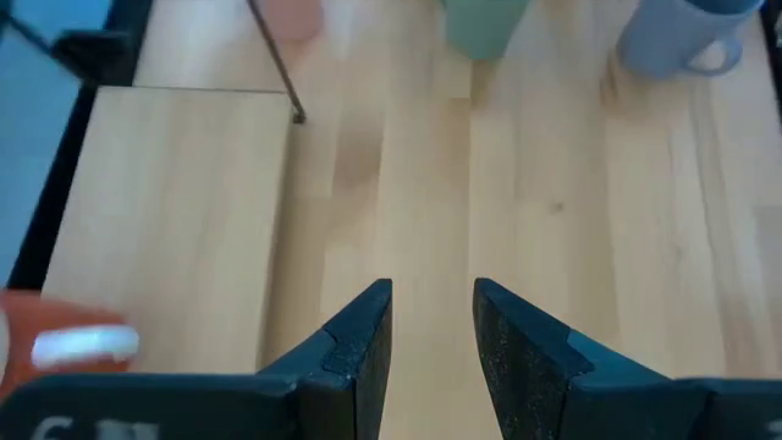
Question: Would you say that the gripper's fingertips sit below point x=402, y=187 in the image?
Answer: yes

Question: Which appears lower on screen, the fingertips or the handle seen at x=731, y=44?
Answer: the fingertips

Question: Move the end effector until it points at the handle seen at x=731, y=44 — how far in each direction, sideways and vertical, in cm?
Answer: 29.5 centimeters to the right and 8.7 centimeters up

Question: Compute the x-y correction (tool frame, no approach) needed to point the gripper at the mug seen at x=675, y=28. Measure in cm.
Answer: 24.9 centimeters to the right and 10.2 centimeters up

